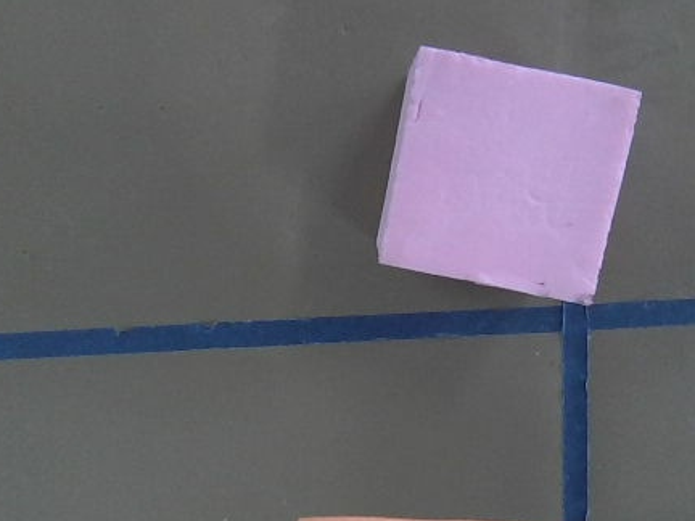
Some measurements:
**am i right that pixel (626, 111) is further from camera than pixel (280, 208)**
no

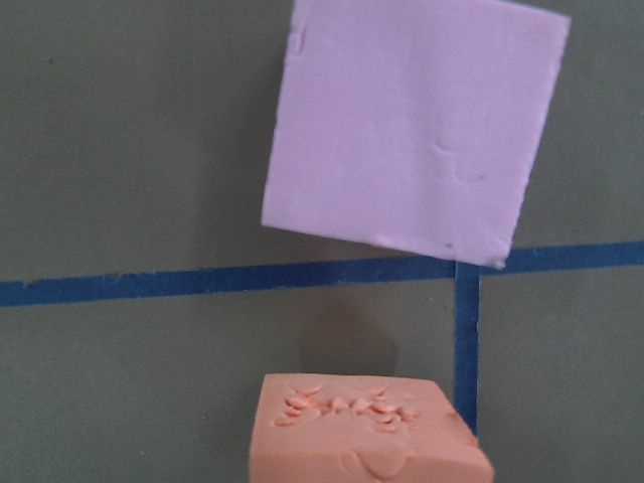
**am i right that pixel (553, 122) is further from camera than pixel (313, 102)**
yes

